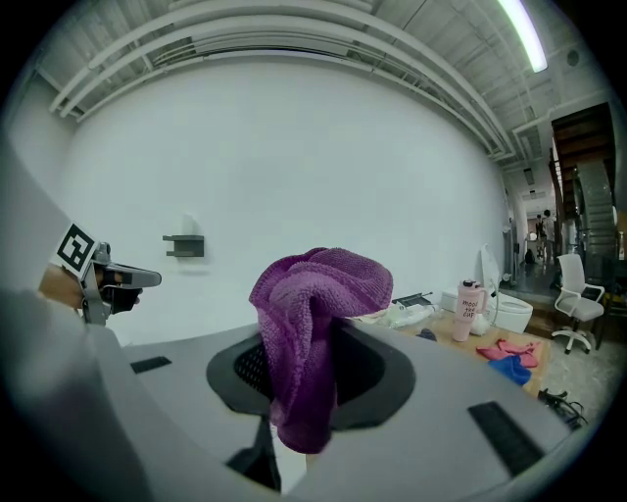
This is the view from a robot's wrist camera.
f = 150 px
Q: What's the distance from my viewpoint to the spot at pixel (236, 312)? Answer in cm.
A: 60.0 cm
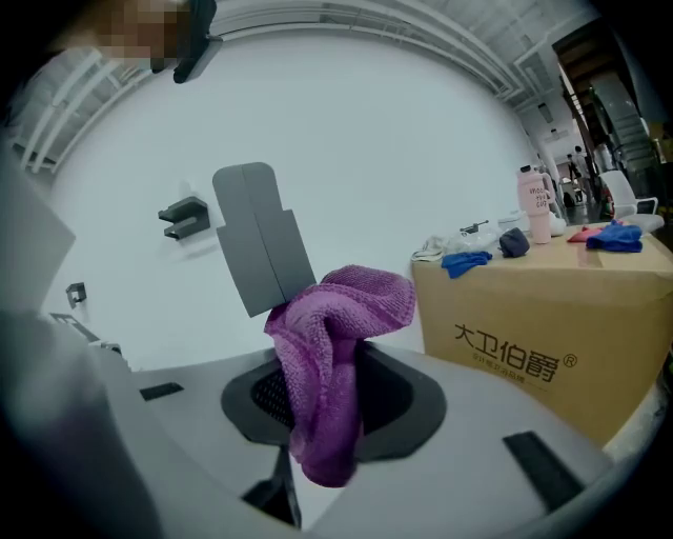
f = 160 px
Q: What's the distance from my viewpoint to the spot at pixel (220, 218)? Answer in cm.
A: 48.0 cm
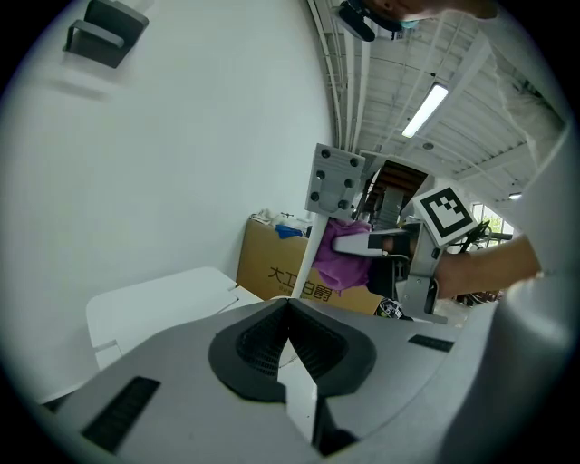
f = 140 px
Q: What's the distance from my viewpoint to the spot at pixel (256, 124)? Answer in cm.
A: 56.3 cm
